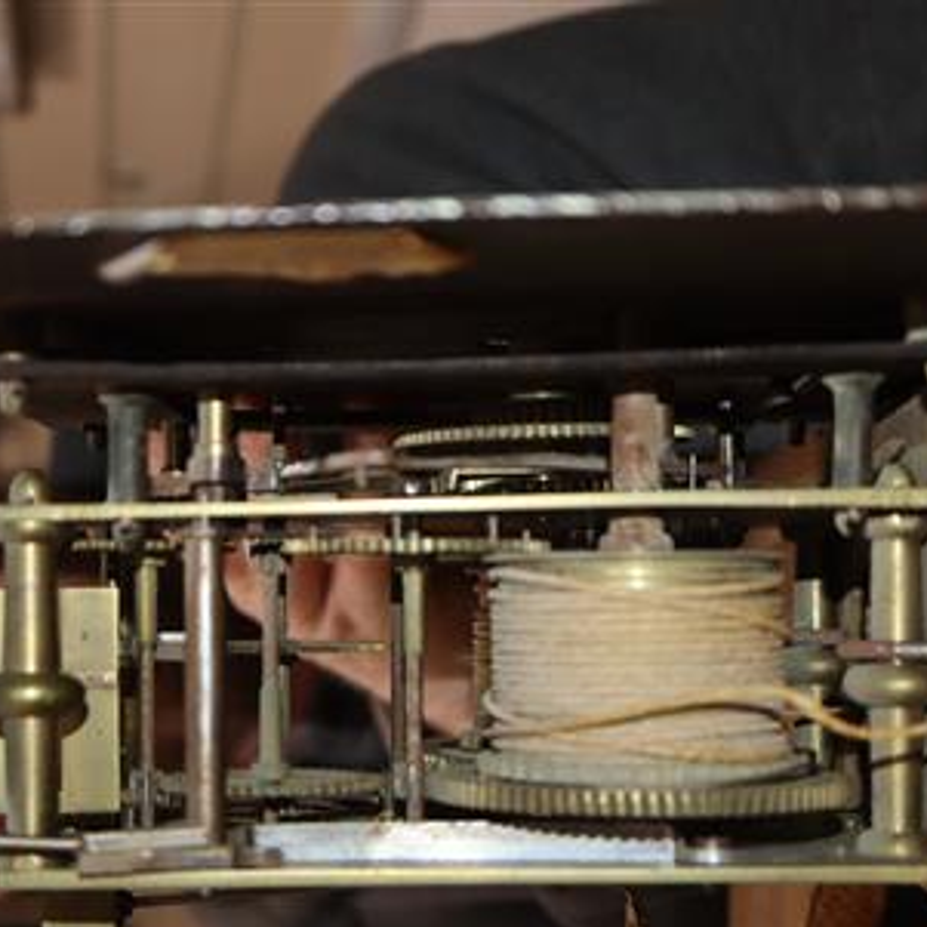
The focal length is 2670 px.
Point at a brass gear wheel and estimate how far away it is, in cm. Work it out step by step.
Pixel: (632, 802)
Edge pixels: (429, 789), (854, 802)
Size in pixels = √((854 - 429)² + (802 - 789)²) = 425 px
Actual size ≈ 7.1 cm
Depth = focal length · actual size / size in pixels = 2670 · 7.1 / 425 = 44.6 cm
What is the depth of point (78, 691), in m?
0.465
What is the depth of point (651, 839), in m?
0.454
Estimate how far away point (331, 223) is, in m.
0.414
